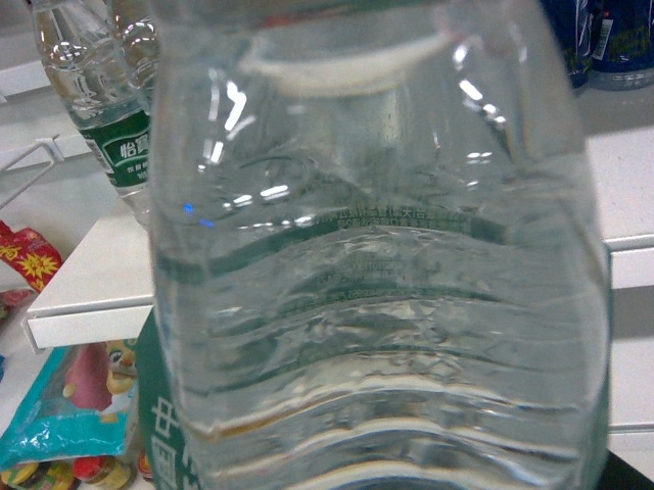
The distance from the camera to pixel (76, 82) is 298 mm.
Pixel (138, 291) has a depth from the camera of 343 mm.
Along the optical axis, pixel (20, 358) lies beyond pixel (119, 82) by 371 mm.
